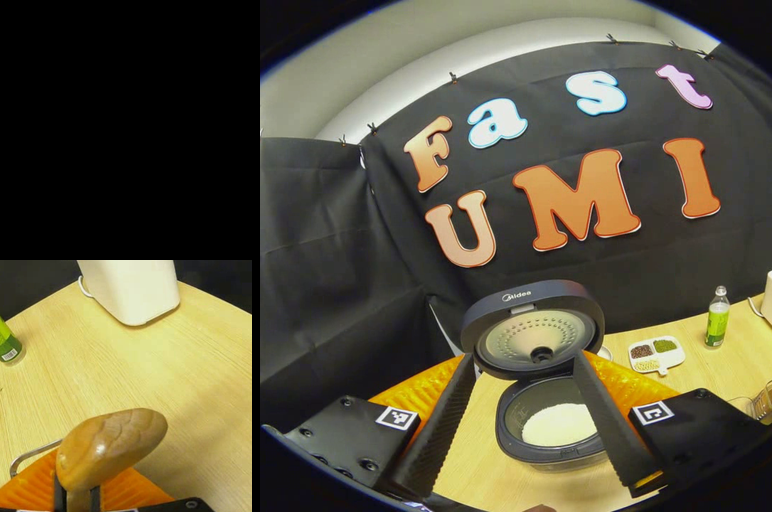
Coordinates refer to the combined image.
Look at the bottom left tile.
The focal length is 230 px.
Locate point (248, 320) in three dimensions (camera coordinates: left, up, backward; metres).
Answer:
(-0.214, 0.111, -0.333)

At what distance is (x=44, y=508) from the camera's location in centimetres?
8.3

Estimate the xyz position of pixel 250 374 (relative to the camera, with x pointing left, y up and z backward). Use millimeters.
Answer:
(-173, 10, -279)

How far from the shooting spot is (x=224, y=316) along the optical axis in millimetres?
352

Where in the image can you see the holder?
(33,452)

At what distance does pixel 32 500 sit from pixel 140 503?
49 mm

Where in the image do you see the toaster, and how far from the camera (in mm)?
(127, 275), 291 mm

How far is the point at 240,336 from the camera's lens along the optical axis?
320 mm

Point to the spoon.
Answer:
[109, 446]

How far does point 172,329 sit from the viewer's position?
0.368 m

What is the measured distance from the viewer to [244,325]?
32.9 cm

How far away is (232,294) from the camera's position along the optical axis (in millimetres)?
647

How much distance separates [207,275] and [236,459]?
676 mm

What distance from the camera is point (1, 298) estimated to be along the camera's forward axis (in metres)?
0.531

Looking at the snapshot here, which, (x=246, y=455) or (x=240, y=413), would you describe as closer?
(x=246, y=455)

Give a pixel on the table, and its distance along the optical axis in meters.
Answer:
(221, 387), 0.283 meters

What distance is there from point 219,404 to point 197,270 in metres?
0.617

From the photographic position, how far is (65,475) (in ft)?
0.316

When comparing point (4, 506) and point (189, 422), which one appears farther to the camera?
point (189, 422)

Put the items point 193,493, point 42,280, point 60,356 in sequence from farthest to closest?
point 42,280 > point 60,356 > point 193,493

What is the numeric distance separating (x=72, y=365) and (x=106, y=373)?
0.232 ft
